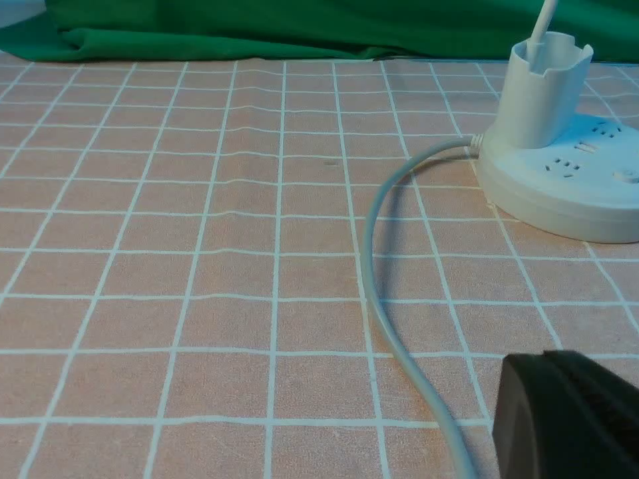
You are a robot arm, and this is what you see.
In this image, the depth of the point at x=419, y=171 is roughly 0.446 metres.
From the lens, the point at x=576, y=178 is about 0.380 metres away.
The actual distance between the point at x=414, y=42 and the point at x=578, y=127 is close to 0.246 metres.
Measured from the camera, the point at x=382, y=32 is 0.620 metres away.
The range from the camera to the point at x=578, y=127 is 0.430 metres.
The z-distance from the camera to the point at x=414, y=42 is 0.625 metres.
